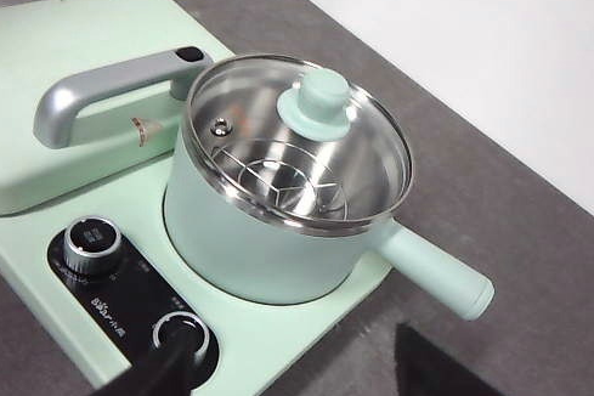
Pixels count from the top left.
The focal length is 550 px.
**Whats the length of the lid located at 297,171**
My estimate is 0.150 metres.

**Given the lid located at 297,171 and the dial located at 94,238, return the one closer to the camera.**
The dial sits closer.

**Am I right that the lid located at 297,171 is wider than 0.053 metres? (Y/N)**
Y

